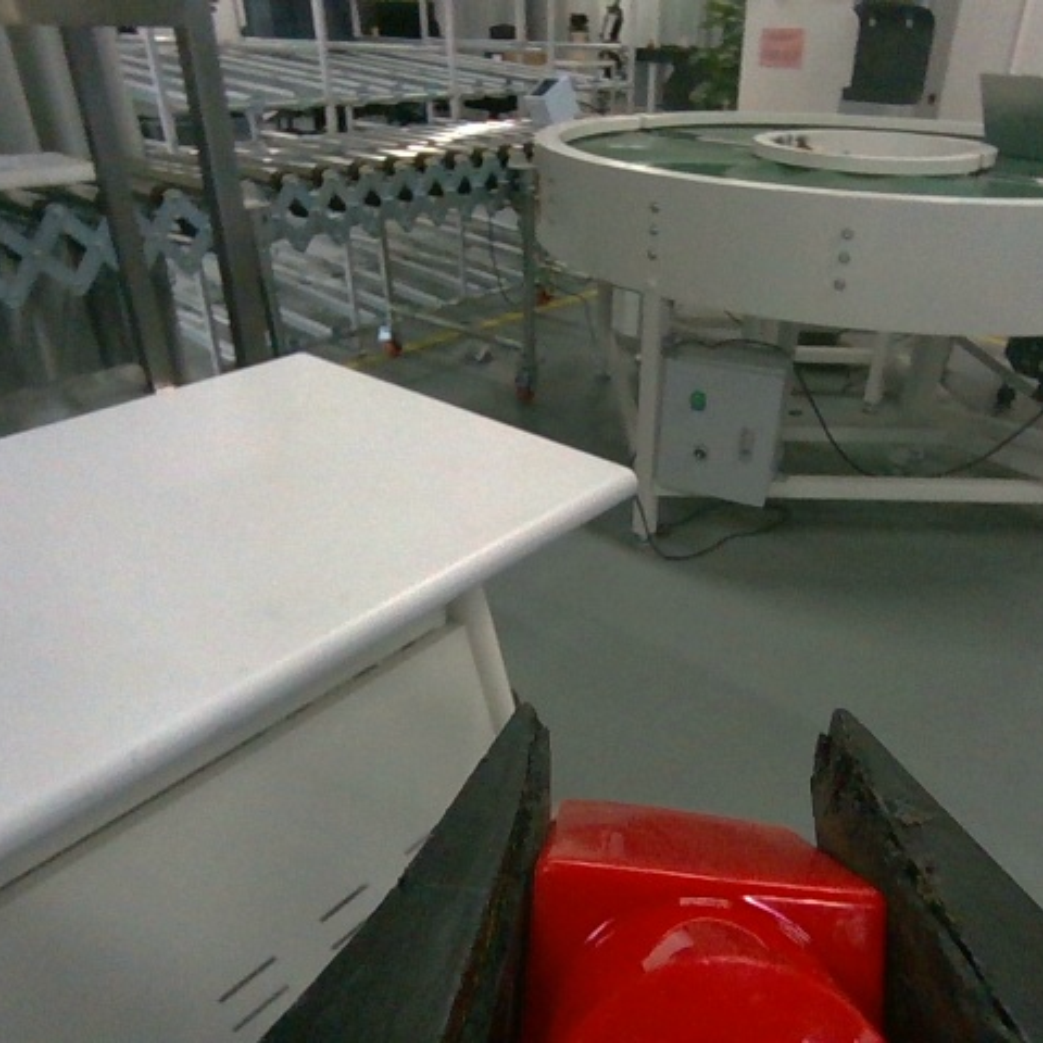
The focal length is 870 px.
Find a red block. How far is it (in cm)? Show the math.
Location: (705, 924)
Edges: (531, 921), (885, 921)
Span in the image = 885 - 531 = 354 px
Real span: about 3.2 cm
Distance = focal length * real span / span in the image = 870 * 3.2 / 354 = 7.9 cm
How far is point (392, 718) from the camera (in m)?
0.777
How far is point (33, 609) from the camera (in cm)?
57.4
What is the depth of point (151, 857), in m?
0.619
